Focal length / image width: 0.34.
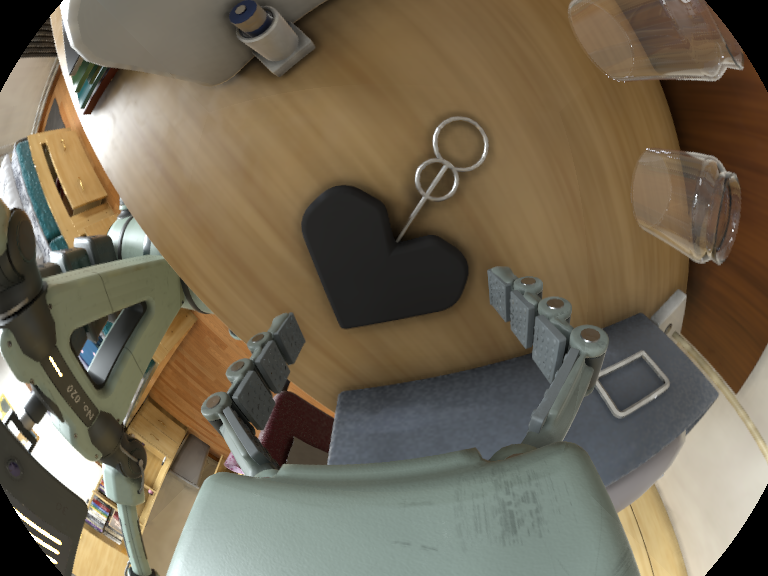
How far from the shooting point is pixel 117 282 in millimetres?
269

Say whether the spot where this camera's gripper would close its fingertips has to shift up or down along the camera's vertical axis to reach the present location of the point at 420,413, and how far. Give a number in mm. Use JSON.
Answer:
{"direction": "down", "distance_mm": 90}

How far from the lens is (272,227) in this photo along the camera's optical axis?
162mm

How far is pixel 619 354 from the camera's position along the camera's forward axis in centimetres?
16.7

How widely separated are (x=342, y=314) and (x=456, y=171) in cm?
11.9

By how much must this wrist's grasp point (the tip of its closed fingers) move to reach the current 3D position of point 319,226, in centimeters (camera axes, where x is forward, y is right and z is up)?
(-0.1, -4.2, 4.8)

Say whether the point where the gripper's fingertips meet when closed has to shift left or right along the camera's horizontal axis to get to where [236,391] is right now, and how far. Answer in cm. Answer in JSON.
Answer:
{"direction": "left", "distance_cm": 6.5}

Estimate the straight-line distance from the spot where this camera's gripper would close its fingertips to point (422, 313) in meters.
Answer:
0.037

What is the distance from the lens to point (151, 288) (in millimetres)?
361

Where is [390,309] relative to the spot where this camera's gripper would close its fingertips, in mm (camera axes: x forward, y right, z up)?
(26, 0, -3)

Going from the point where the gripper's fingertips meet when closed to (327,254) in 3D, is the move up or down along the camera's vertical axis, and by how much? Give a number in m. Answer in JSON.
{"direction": "up", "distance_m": 0.032}

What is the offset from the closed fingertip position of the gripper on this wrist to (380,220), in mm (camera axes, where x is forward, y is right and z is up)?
(-2, -6, 51)

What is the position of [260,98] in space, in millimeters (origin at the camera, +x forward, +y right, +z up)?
(120, -78, 120)

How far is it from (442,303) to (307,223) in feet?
0.333

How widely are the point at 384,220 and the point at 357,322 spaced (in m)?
0.074

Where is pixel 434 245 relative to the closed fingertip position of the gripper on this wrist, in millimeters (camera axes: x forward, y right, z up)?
(5, 27, 37)

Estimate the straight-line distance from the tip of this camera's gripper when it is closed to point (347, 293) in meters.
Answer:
0.035

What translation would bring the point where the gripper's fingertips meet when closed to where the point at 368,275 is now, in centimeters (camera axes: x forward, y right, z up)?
(1.4, -1.4, 1.9)

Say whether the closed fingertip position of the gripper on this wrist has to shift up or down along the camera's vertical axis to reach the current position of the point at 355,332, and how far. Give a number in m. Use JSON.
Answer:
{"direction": "down", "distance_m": 0.023}

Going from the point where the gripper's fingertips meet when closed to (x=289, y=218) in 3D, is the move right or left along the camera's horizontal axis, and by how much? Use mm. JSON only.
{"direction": "left", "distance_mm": 66}
